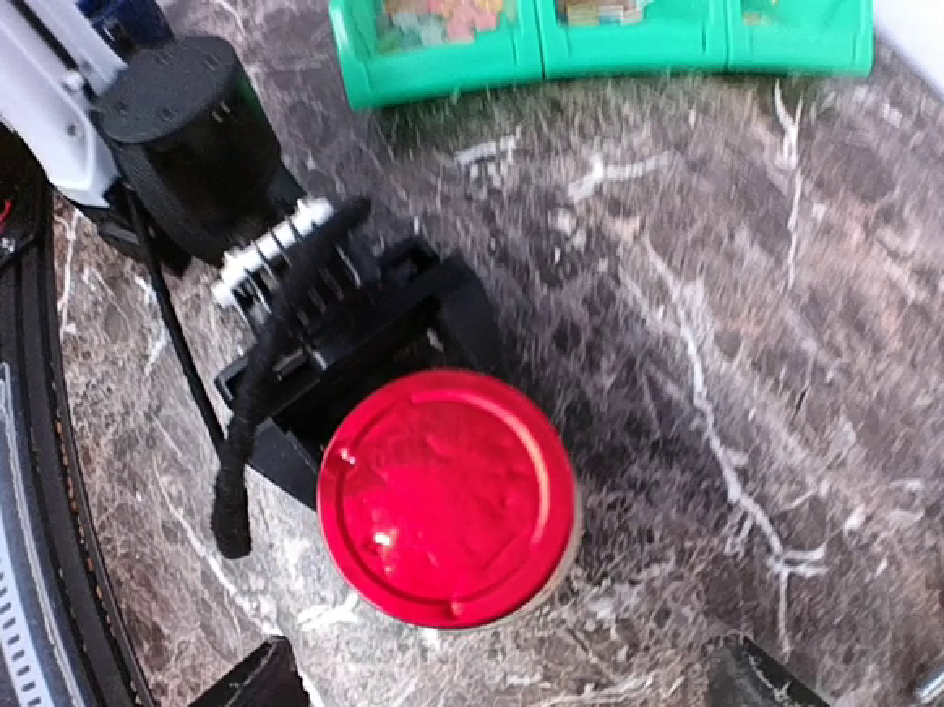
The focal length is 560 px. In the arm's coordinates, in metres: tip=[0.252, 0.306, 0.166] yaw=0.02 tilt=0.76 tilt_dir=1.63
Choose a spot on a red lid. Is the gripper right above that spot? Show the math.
Red lid: pixel (448, 487)
Going straight down, the gripper lands at: (521, 609)
Offset right in the picture: about -0.014 m
Offset up in the picture: about 0.038 m
Picture right, in the arm's axes = (cos(yaw), sin(yaw)) = (cos(0.02), sin(0.02)) = (1.000, 0.020)
Picture up, in the arm's axes = (-sin(yaw), cos(yaw)) = (-0.020, 1.000)
Move = offset right * picture right + offset up * picture up = -0.014 * (1.000, 0.020) + 0.038 * (-0.020, 1.000) = (-0.015, 0.038) m
Target = tip + move = (0.252, 0.306) + (-0.015, 0.038) = (0.237, 0.344) m
Length of the move = sqrt((-0.015)^2 + 0.038^2) = 0.041 m
Lined up (within 0.02 m)? 0.041 >= 0.02, so no
